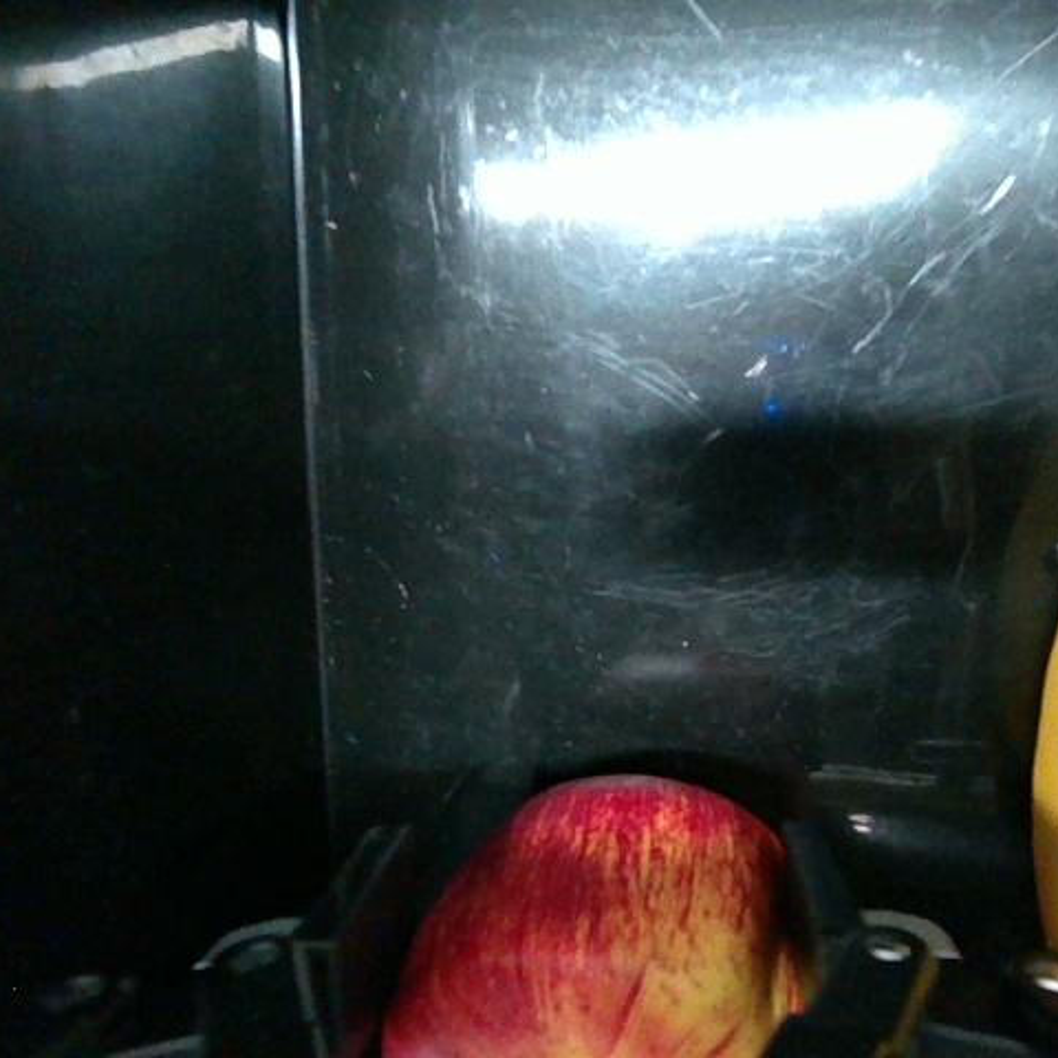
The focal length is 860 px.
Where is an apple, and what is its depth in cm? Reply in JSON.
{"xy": [609, 926], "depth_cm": 12.7}
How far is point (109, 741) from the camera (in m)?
0.132
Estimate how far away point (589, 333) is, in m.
0.159
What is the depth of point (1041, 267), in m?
0.144
